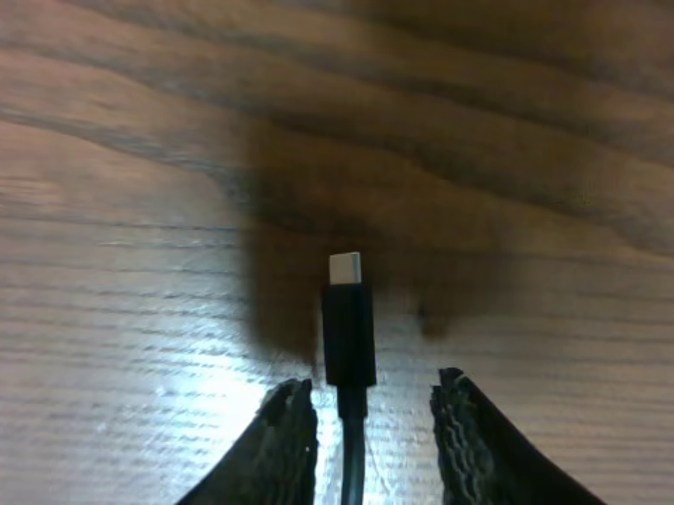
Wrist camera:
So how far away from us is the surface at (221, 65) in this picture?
Roughly 10 cm
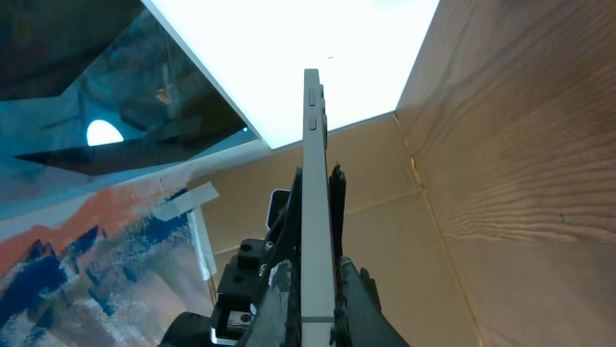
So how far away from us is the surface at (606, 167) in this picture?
Roughly 26 cm
